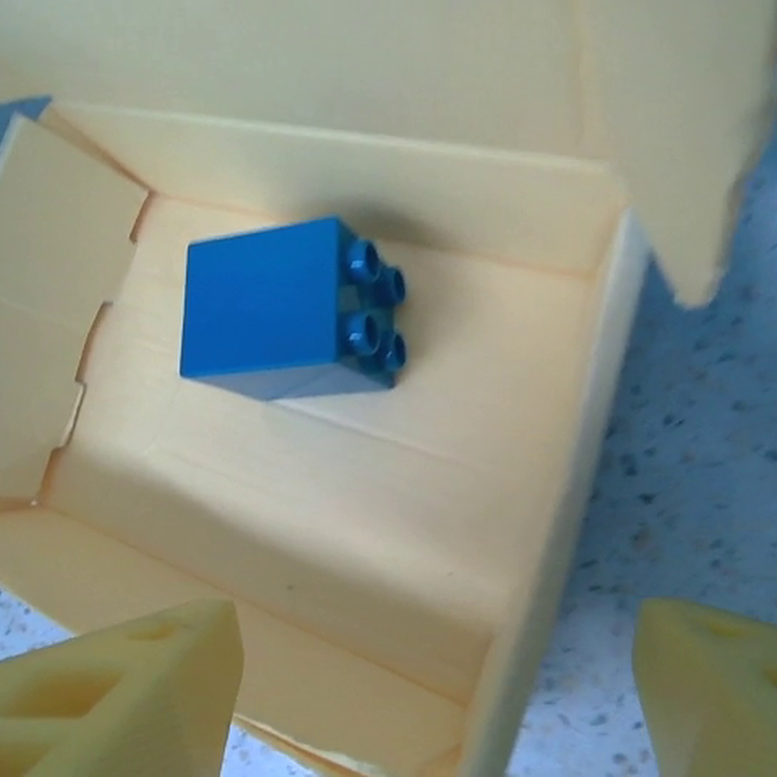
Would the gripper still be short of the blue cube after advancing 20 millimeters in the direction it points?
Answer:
Yes.
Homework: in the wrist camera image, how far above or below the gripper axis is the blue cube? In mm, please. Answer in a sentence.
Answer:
Move 30 millimeters up.
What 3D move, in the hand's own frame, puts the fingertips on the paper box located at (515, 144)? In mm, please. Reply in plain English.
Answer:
14 millimeters to the right, 63 millimeters up and 48 millimeters forward, relative to the hand.
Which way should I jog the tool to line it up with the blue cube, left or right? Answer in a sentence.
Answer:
It's left for the blue cube.
